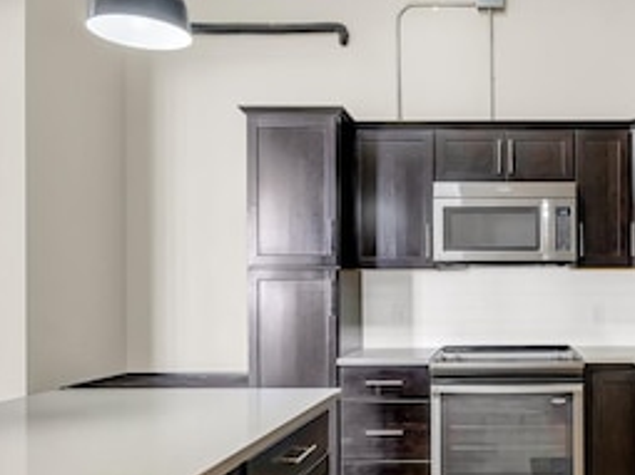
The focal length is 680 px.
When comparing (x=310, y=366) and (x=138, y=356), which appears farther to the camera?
(x=138, y=356)

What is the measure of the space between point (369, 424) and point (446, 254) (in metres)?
1.01

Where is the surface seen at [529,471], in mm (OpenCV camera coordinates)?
(1091, 1224, 3342)

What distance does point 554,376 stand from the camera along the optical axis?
132 inches

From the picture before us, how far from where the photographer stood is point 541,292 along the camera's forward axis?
4006mm

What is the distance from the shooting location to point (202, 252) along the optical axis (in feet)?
14.8

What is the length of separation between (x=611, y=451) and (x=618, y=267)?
105 centimetres

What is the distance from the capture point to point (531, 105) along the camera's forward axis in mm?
4145

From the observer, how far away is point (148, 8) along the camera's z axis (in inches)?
95.3

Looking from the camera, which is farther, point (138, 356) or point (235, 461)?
point (138, 356)

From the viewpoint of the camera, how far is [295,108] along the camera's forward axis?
12.8 feet

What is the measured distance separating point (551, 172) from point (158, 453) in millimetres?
2812

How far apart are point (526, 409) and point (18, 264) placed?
2.50 meters

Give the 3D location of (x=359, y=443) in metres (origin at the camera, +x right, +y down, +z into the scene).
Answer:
(0.24, 1.11, 3.65)

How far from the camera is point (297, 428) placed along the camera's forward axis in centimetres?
209

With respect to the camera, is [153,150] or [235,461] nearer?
[235,461]

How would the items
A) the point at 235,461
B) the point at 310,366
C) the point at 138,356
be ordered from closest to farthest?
1. the point at 235,461
2. the point at 310,366
3. the point at 138,356

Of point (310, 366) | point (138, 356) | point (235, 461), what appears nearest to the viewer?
point (235, 461)

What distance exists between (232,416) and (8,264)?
1.95 meters

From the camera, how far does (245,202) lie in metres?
4.45

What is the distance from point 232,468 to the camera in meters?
1.63

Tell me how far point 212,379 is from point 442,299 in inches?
56.3

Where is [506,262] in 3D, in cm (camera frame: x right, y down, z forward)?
(106, 14, 369)
